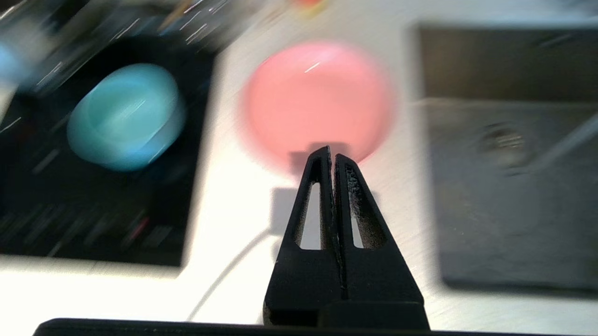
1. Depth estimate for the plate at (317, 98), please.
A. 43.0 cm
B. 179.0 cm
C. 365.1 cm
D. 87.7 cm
A. 43.0 cm
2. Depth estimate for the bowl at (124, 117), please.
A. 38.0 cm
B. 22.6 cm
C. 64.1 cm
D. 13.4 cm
A. 38.0 cm
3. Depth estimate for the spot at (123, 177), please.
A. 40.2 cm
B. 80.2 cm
A. 40.2 cm
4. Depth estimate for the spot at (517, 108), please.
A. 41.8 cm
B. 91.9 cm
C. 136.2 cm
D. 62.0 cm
A. 41.8 cm
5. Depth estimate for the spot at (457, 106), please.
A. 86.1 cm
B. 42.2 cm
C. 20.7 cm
B. 42.2 cm
